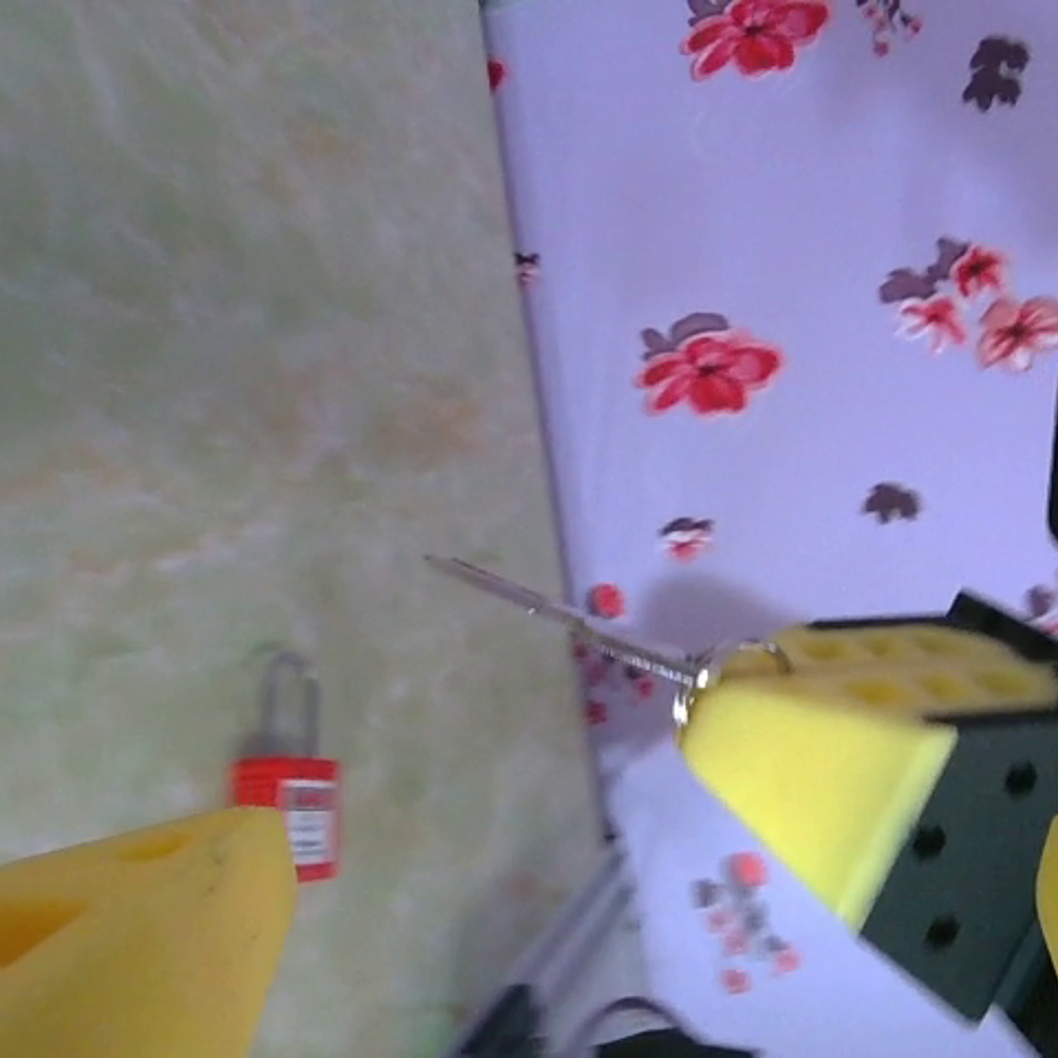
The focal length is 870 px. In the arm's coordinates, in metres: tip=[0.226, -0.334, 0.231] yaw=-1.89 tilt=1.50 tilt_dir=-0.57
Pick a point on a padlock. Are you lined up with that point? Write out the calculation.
Padlock: pixel (285, 772)
Spot straight below the gripper: left of the picture
Offset right in the picture ≈ 0.155 m
Offset up in the picture ≈ 0.115 m
Picture right, in the arm's axes = (cos(yaw), sin(yaw)) = (cos(-1.89), sin(-1.89)) = (-0.314, -0.949)
Picture up, in the arm's axes = (-sin(yaw), cos(yaw)) = (0.949, -0.314)
Move = offset right × picture right + offset up × picture up = 0.155 × (-0.314, -0.949) + 0.115 × (0.949, -0.314) = (0.060, -0.183) m
Goal = tip + move = (0.226, -0.334) + (0.060, -0.183) = (0.286, -0.517) m
Length of the move = √(0.060² + (-0.183)²) = 0.193 m
Lined up (within 0.02 m)? 0.193 ≥ 0.02, so no
